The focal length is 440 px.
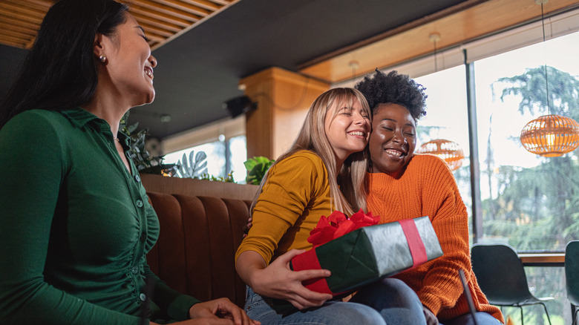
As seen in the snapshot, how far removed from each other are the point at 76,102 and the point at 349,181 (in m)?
0.99

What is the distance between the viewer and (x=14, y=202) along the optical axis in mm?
745

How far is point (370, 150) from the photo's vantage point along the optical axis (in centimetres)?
164

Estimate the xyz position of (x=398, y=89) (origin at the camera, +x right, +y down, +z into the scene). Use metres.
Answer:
(0.42, -0.28, 1.70)

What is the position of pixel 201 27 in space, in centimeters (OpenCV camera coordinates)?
(-98, -150, 493)

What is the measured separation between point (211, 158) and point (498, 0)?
6.23 m

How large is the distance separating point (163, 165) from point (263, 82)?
440 centimetres

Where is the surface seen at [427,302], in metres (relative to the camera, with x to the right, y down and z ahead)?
(0.39, 0.40, 1.26)

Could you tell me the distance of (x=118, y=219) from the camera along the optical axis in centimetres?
90

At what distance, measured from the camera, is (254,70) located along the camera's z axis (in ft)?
20.5

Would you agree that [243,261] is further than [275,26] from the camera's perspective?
No

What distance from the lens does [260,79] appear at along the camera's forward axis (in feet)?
20.5

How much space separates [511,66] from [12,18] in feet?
16.5

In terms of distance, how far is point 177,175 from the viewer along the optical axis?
2.28 metres

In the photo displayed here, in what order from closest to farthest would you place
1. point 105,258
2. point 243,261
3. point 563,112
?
point 105,258, point 243,261, point 563,112

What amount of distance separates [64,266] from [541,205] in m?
4.94

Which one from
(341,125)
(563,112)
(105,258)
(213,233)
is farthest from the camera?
(563,112)

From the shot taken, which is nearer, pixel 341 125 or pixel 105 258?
pixel 105 258

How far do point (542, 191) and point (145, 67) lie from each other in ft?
15.4

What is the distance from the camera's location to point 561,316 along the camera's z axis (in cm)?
444

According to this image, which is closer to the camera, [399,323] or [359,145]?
[399,323]

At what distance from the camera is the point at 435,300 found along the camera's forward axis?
50.0 inches

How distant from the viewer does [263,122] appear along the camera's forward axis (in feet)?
20.4
